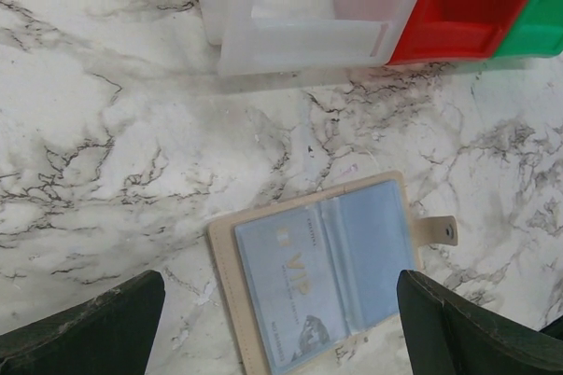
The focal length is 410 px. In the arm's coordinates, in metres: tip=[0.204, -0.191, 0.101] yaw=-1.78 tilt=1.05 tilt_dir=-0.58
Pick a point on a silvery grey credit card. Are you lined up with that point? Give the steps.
Silvery grey credit card: pixel (285, 256)
Spot straight below the gripper: (200, 272)
Gap right in the picture ≈ 0.051 m
Gap up in the picture ≈ 0.009 m
Picture right, in the arm's axes = (cos(yaw), sin(yaw)) = (cos(-1.78), sin(-1.78)) = (-0.208, -0.978)
Picture up, in the arm's axes = (-sin(yaw), cos(yaw)) = (0.978, -0.208)
Move = gap right · picture right + gap up · picture up = 0.051 · (-0.208, -0.978) + 0.009 · (0.978, -0.208) = (-0.002, -0.052) m
Goal = tip + move = (0.204, -0.191) + (-0.002, -0.052) = (0.202, -0.243) m
Length of the move = √((-0.002)² + (-0.052)²) = 0.052 m
Lined up (within 0.02 m)? 0.052 ≥ 0.02, so no
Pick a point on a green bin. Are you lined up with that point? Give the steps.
Green bin: pixel (552, 19)
Spot straight below the gripper: (200, 272)
Gap right in the picture ≈ 0.290 m
Gap up in the picture ≈ 0.213 m
Picture right, in the arm's axes = (cos(yaw), sin(yaw)) = (cos(-1.78), sin(-1.78)) = (-0.208, -0.978)
Picture up, in the arm's axes = (-sin(yaw), cos(yaw)) = (0.978, -0.208)
Move = gap right · picture right + gap up · picture up = 0.290 · (-0.208, -0.978) + 0.213 · (0.978, -0.208) = (0.148, -0.328) m
Goal = tip + move = (0.204, -0.191) + (0.148, -0.328) = (0.352, -0.519) m
Length of the move = √(0.148² + (-0.328)²) = 0.360 m
Lined up (within 0.02 m)? 0.360 ≥ 0.02, so no
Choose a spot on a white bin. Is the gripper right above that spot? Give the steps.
White bin: pixel (274, 34)
Spot straight below the gripper: (200, 272)
Gap right in the picture ≈ 0.021 m
Gap up in the picture ≈ 0.122 m
Picture right, in the arm's axes = (cos(yaw), sin(yaw)) = (cos(-1.78), sin(-1.78)) = (-0.208, -0.978)
Picture up, in the arm's axes = (-sin(yaw), cos(yaw)) = (0.978, -0.208)
Move = gap right · picture right + gap up · picture up = 0.021 · (-0.208, -0.978) + 0.122 · (0.978, -0.208) = (0.115, -0.046) m
Goal = tip + move = (0.204, -0.191) + (0.115, -0.046) = (0.319, -0.237) m
Length of the move = √(0.115² + (-0.046)²) = 0.124 m
Lined up (within 0.02 m)? 0.124 ≥ 0.02, so no
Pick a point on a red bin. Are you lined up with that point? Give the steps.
Red bin: pixel (456, 28)
Spot straight below the gripper: (200, 272)
Gap right in the picture ≈ 0.166 m
Gap up in the picture ≈ 0.169 m
Picture right, in the arm's axes = (cos(yaw), sin(yaw)) = (cos(-1.78), sin(-1.78)) = (-0.208, -0.978)
Picture up, in the arm's axes = (-sin(yaw), cos(yaw)) = (0.978, -0.208)
Move = gap right · picture right + gap up · picture up = 0.166 · (-0.208, -0.978) + 0.169 · (0.978, -0.208) = (0.131, -0.198) m
Goal = tip + move = (0.204, -0.191) + (0.131, -0.198) = (0.335, -0.389) m
Length of the move = √(0.131² + (-0.198)²) = 0.237 m
Lined up (within 0.02 m)? 0.237 ≥ 0.02, so no
